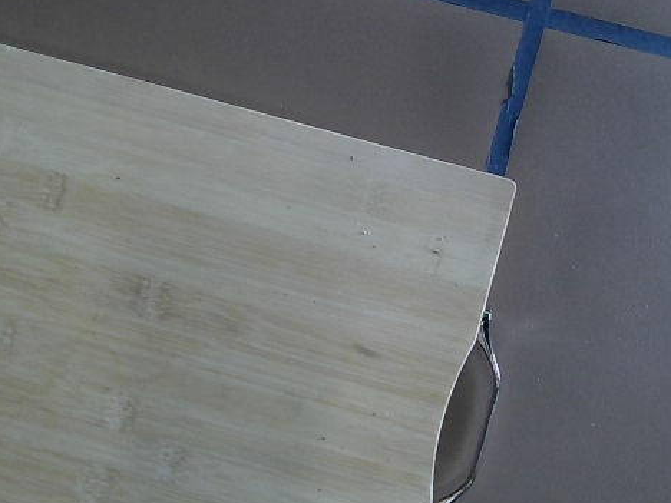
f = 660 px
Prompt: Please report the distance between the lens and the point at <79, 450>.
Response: 329 mm

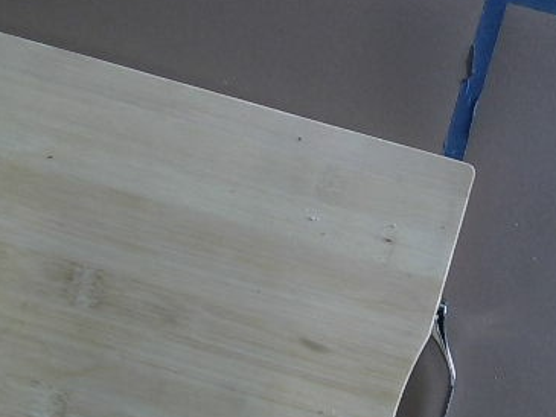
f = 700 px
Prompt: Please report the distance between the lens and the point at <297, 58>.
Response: 339 mm

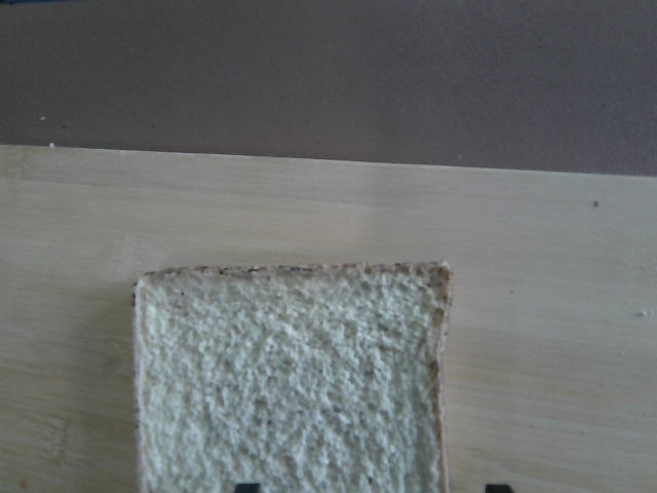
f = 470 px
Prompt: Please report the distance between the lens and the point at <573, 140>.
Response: 169 mm

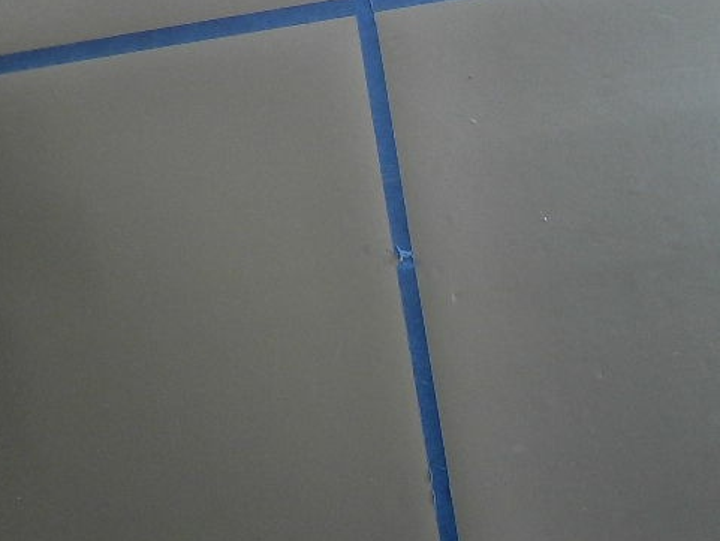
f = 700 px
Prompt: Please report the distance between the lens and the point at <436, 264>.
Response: 369 mm

